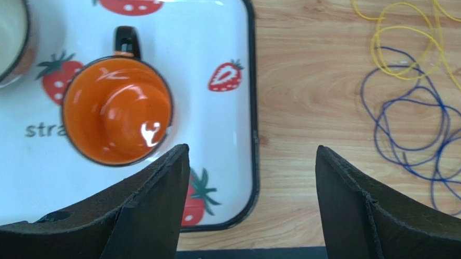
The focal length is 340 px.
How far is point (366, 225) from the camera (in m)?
0.08
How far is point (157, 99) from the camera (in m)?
0.34
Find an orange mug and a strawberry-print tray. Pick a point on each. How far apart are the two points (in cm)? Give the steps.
Orange mug: at (117, 98), depth ≈ 34.4 cm
Strawberry-print tray: at (1, 172), depth ≈ 33.1 cm
Gap in the image plane ≈ 13.2 cm
Depth gap = 34.4 − 33.1 = 1.3 cm
Straight-line distance = √(gap in the image plane² + depth gap²) = √(13.2² + 1.3²) = 13.3 cm
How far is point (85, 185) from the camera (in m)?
0.34
